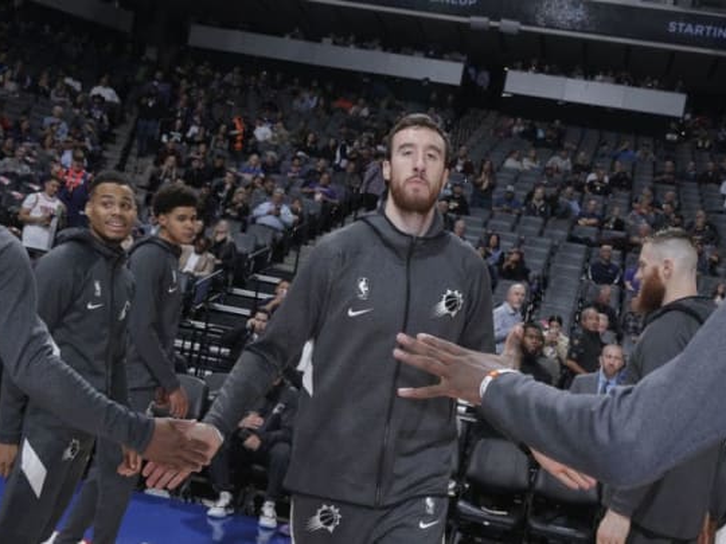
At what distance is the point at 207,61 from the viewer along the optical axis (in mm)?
23518

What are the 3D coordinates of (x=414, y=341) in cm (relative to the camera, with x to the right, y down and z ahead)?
(10, 13, 159)

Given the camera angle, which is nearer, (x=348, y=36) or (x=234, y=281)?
(x=234, y=281)

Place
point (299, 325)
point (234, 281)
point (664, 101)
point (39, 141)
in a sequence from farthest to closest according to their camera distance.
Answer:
point (664, 101) > point (39, 141) > point (234, 281) > point (299, 325)

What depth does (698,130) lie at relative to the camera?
772 inches

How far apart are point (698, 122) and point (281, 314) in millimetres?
19125

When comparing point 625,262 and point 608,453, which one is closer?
point 608,453

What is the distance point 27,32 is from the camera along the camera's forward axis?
19.6 meters

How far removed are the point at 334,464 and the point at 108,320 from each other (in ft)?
5.03

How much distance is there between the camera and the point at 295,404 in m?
6.79

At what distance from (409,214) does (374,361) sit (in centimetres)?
54

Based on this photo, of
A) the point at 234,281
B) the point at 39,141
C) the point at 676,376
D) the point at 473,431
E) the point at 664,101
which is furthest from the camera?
the point at 664,101

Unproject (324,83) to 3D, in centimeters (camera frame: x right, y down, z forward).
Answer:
(-100, -492, 2267)

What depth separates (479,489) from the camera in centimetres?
626

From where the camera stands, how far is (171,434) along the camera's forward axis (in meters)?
2.63

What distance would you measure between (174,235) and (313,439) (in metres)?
2.21

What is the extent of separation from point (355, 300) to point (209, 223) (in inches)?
416

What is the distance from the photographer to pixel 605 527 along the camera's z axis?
341 cm

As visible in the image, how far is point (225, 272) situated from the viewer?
451 inches

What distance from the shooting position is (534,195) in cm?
1437

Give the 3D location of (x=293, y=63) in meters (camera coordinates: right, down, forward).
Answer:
(-1.85, -5.57, 23.24)

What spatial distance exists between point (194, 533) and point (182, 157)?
11.2 meters

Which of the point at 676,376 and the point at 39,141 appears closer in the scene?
the point at 676,376
